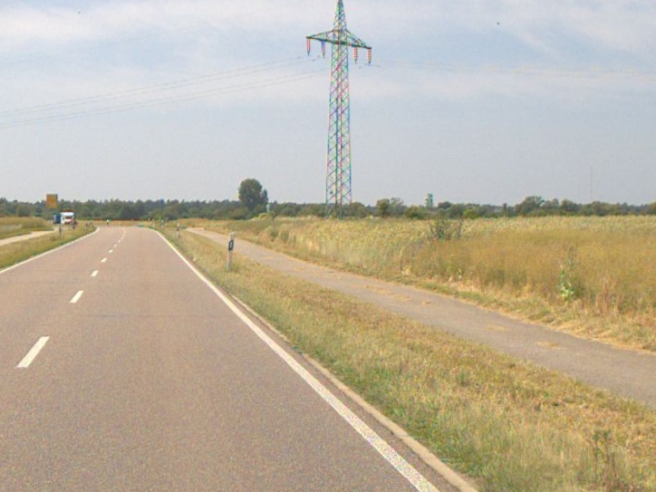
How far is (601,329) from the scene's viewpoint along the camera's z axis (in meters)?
24.8

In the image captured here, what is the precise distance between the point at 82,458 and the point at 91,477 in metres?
0.62

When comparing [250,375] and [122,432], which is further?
[250,375]

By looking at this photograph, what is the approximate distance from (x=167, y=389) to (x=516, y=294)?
23035 millimetres

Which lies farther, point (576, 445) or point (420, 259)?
point (420, 259)

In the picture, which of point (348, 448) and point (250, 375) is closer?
point (348, 448)

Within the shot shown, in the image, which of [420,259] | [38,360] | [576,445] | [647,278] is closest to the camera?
[576,445]

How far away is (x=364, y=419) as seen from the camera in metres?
11.3

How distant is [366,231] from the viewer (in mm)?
60458

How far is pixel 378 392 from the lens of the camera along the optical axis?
42.7 ft

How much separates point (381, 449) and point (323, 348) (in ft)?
23.8

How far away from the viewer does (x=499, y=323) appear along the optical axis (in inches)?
1034

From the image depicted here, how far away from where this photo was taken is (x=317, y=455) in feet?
31.5

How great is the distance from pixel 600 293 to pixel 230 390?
17089mm

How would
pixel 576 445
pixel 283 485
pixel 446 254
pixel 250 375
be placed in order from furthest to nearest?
pixel 446 254 → pixel 250 375 → pixel 576 445 → pixel 283 485

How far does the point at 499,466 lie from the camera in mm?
9061

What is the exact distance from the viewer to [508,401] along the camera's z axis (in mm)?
12946

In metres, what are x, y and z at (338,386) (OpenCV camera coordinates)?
(0.09, 1.24, 13.63)

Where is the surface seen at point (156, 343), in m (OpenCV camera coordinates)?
(-2.09, 1.13, 17.69)

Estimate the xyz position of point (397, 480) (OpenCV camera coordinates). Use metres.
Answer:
(0.40, 1.31, 8.71)

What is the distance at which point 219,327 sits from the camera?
20.4 meters

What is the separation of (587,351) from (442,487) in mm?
13121

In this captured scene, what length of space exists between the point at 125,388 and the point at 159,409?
1528 millimetres
